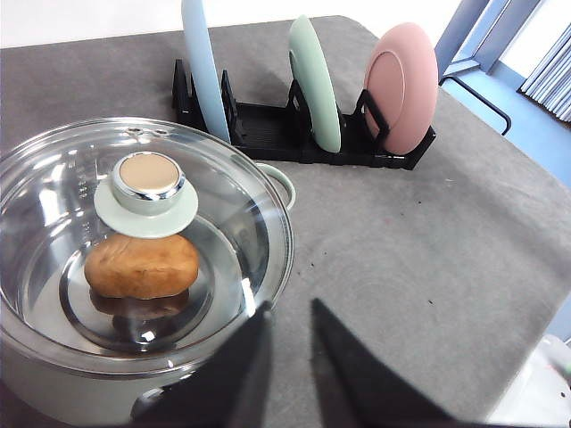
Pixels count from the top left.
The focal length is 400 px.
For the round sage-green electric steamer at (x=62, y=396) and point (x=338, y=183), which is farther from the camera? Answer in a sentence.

Of the pair the round sage-green electric steamer at (x=62, y=396) and point (x=338, y=183), the one farther out is point (x=338, y=183).

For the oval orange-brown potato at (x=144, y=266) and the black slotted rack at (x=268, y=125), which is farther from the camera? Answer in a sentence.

Of the pair the oval orange-brown potato at (x=144, y=266) and the black slotted rack at (x=268, y=125), the one farther out is the black slotted rack.

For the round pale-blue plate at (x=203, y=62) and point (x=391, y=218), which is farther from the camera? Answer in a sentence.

Of the pair the round pale-blue plate at (x=203, y=62) and point (x=391, y=218), the one farther out is point (x=391, y=218).

